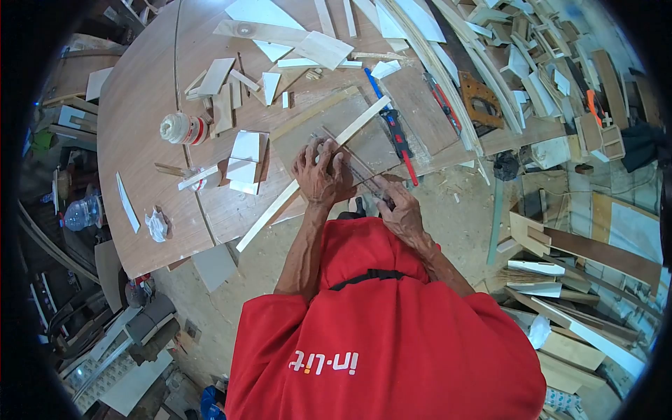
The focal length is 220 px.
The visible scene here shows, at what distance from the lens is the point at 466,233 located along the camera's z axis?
4.281 ft

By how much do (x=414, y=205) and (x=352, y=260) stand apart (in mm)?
166

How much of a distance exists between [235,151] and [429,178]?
42.91 inches

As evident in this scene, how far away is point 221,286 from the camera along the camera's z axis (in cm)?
143.6

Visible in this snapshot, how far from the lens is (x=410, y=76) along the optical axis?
40.8 centimetres

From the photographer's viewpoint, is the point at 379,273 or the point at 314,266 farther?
the point at 314,266

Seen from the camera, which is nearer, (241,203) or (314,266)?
(314,266)

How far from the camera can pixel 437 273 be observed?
0.391 metres

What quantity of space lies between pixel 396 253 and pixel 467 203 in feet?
3.666

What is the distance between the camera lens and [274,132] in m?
0.464

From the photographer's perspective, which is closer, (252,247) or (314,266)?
(314,266)

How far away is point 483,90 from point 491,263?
140.8 cm

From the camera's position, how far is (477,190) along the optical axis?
1.256 meters

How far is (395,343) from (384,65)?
54.6cm

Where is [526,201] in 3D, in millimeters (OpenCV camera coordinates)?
(1389, -124, 1245)

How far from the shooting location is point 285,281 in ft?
1.221

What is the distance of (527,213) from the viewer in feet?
4.147

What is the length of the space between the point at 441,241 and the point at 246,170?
1.262 metres

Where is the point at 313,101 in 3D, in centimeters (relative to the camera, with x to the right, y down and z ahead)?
(-8.1, -27.6, 45.7)

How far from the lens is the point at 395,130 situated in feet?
1.497

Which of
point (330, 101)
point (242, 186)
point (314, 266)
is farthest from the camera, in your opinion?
point (242, 186)

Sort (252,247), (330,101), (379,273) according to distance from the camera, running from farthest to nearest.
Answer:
(252,247)
(330,101)
(379,273)

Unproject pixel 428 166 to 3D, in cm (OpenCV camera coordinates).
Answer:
(19.1, -12.1, 47.9)
